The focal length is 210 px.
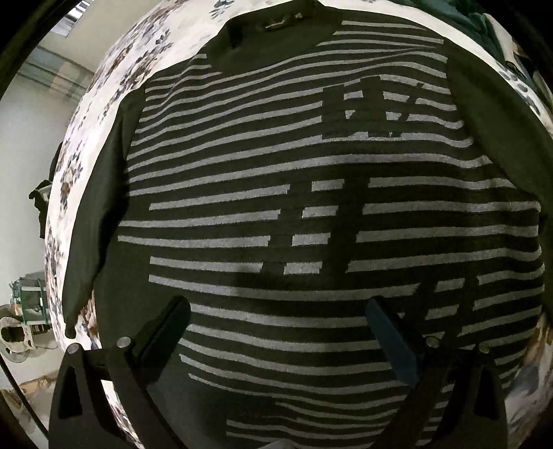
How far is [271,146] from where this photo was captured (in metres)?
0.14

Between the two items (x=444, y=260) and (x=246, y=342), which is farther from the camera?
(x=246, y=342)

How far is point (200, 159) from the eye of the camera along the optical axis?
16.4 centimetres

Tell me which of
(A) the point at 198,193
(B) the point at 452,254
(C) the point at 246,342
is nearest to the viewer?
(B) the point at 452,254

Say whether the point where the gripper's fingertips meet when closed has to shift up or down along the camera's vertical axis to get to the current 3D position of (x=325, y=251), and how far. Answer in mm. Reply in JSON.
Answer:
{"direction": "up", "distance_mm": 23}

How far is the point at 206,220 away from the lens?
155 millimetres

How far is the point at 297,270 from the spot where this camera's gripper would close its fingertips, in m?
0.02

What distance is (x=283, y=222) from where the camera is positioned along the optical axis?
0.440 ft

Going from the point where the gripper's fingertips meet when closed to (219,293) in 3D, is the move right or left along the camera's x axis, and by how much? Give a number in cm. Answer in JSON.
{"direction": "left", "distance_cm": 4.2}

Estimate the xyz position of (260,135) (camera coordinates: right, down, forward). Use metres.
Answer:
(-0.013, -0.074, 0.148)

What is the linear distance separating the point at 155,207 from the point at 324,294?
0.17 meters

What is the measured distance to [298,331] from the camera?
0.400 ft

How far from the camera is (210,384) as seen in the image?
137 millimetres

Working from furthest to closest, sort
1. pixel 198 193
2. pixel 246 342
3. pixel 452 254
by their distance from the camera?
pixel 198 193 > pixel 246 342 > pixel 452 254

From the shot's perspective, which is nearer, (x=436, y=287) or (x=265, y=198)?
(x=436, y=287)

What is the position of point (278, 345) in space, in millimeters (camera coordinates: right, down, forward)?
(0, 76, 125)

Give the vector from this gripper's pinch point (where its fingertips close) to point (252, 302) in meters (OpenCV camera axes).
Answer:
(-0.017, 0.013, 0.004)

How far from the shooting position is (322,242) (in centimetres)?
12.5

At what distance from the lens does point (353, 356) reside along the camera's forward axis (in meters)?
0.11

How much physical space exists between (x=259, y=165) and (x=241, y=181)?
1.7 centimetres

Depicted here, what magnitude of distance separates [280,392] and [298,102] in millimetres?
221

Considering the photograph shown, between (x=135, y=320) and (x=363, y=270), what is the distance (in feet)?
0.73

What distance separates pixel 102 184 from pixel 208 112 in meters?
0.18

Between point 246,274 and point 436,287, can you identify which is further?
point 246,274

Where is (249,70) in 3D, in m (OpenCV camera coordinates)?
(-0.029, -0.164, 0.164)

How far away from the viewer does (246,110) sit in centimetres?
15.6

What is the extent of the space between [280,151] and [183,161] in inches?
3.71
